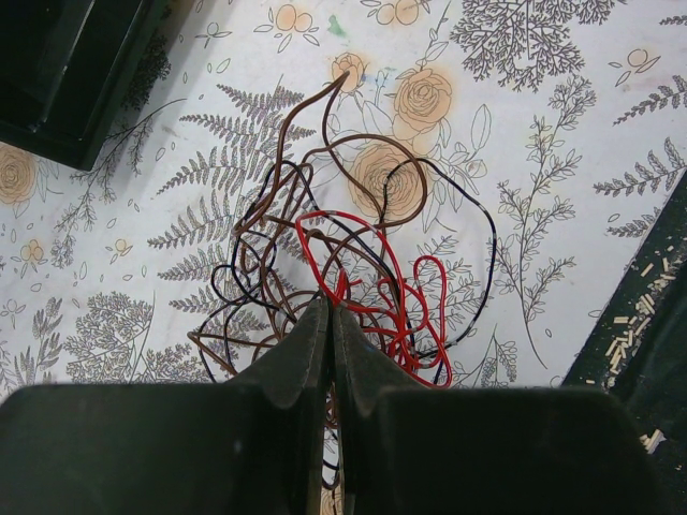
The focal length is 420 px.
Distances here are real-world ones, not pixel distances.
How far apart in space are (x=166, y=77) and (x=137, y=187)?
0.063m

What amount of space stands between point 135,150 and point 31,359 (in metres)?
0.153

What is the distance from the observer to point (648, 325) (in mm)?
195

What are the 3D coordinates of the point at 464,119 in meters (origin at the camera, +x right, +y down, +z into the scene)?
(0.060, -0.066, 0.195)

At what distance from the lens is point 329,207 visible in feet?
0.700

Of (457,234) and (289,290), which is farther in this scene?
(289,290)

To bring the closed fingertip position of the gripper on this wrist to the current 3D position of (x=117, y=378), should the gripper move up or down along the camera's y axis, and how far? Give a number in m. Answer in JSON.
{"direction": "down", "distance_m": 0.053}

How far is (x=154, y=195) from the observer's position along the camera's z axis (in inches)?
9.35

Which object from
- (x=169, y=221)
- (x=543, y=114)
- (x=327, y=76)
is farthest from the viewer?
(x=169, y=221)

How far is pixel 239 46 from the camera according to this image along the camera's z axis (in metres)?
0.219

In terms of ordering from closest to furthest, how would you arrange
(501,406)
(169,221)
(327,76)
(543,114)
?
(501,406) < (543,114) < (327,76) < (169,221)

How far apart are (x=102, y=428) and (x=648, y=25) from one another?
235 millimetres

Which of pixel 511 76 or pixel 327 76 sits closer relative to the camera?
pixel 511 76

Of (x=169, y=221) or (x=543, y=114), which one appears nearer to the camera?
(x=543, y=114)

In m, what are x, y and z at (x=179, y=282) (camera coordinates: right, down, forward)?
(-0.088, 0.012, 0.237)

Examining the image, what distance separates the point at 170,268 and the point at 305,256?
8.1 cm

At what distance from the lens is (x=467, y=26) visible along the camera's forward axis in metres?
0.192

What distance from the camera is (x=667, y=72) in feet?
0.571

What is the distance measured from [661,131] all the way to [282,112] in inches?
6.74

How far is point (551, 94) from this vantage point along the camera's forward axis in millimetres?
185

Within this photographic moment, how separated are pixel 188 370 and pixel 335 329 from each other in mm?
152

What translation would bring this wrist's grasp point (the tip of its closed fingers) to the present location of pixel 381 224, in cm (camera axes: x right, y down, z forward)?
(2.4, -3.6, 5.8)

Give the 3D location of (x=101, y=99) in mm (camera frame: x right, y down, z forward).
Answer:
(-115, -80, 204)

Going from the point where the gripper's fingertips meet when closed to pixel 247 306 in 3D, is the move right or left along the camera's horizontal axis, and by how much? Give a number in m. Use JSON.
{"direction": "left", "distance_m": 0.046}

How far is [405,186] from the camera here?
0.203 meters

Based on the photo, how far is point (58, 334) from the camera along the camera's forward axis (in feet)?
0.856

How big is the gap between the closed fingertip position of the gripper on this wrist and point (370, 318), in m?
0.062
